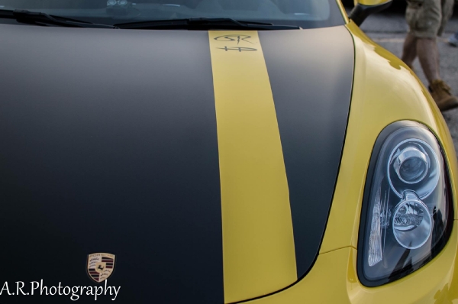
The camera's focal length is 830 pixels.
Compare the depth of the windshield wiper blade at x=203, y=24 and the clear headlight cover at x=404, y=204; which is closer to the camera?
the clear headlight cover
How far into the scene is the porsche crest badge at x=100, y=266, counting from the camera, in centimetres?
171.9 cm
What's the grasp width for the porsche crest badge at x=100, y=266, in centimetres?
5.9 cm
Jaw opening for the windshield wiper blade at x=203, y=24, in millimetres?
32 mm
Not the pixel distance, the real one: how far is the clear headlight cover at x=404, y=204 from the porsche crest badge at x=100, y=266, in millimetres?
693 mm
